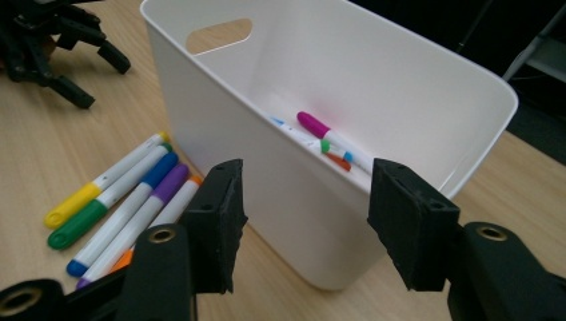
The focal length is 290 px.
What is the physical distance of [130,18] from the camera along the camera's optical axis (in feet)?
1.64

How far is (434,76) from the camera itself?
0.25 metres

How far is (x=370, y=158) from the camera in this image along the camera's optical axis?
0.33m

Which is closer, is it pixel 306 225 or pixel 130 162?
pixel 306 225

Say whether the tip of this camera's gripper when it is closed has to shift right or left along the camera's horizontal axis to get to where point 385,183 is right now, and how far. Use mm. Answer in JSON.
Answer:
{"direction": "right", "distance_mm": 22}

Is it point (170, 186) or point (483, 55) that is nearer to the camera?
point (170, 186)

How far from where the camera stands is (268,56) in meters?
0.36

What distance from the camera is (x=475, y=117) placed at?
9.30 inches

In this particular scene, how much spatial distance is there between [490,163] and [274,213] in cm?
32.5

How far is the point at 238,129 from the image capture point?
18.5 centimetres

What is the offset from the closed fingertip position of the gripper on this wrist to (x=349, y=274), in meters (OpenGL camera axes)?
(0.038, -0.074, -0.091)

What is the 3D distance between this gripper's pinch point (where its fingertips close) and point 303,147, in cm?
3.5

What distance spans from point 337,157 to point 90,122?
0.28m

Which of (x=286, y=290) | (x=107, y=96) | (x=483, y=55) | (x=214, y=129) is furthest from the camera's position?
(x=483, y=55)

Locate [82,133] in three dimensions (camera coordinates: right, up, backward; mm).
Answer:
(-222, 30, -320)

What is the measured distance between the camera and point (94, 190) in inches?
10.17

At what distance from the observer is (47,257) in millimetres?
230

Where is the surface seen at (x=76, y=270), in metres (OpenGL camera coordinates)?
(-0.155, -0.083, -0.216)

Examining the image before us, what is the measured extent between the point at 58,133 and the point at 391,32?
35.9cm

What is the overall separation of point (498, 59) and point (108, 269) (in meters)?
2.30

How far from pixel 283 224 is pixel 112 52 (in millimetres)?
330

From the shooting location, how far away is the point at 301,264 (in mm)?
230

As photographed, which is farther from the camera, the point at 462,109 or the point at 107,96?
the point at 107,96

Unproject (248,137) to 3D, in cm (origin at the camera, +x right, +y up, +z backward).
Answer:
(-2.1, 1.4, -17.9)

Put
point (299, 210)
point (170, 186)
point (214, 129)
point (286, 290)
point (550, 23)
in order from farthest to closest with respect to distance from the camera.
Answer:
point (550, 23), point (170, 186), point (286, 290), point (214, 129), point (299, 210)

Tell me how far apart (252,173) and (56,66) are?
365mm

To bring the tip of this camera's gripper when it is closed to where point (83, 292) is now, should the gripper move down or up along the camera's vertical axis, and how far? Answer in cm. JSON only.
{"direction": "down", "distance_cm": 2.0}
